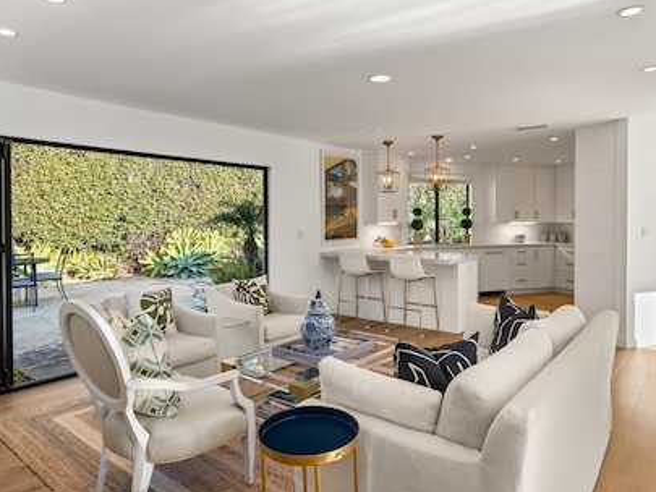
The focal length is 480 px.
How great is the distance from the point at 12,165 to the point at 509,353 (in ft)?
12.9

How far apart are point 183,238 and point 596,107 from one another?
4856 millimetres

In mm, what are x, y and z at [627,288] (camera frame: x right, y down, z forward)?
(3242, 466, 5133)

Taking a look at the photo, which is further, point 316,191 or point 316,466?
point 316,191

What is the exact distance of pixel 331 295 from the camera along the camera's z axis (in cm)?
689

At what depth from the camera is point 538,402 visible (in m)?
1.52

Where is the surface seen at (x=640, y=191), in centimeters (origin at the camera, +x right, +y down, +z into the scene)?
(340, -59, 516)

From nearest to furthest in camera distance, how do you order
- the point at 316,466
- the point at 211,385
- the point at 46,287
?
the point at 316,466 < the point at 211,385 < the point at 46,287

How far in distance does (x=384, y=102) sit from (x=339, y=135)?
1686mm

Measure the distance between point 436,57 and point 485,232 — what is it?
641 cm

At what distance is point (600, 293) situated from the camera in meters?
5.44

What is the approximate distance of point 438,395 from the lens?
1.76m

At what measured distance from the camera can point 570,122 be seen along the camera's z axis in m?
5.19

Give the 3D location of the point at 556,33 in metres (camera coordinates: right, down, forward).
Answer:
(1.30, -1.21, 2.71)

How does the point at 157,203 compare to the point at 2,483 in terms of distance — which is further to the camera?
the point at 157,203

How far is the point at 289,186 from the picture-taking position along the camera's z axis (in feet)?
20.3

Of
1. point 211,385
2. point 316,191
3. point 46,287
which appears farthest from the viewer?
point 316,191

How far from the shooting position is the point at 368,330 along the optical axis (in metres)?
5.96

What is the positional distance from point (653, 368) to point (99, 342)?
472cm

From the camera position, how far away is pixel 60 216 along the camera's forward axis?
5277 mm

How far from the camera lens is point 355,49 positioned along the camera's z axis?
3.00 m

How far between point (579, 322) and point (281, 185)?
4070 millimetres

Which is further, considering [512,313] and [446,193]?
[446,193]
